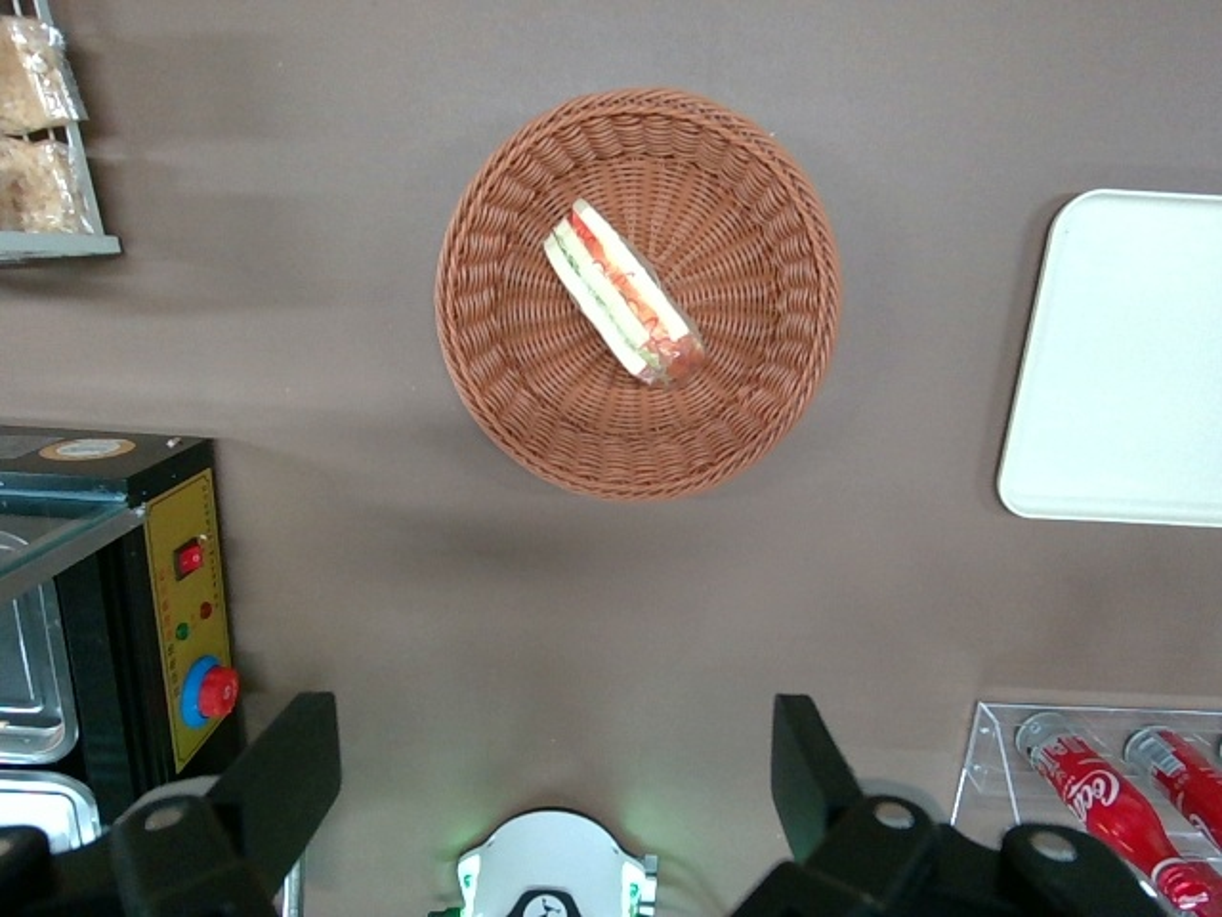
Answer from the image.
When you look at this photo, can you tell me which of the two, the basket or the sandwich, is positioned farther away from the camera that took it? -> It's the basket.
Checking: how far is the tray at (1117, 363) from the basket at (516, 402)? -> About 49.1 cm apart.
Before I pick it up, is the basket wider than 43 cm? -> no
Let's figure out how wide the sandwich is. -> Somewhere near 5.2 cm.
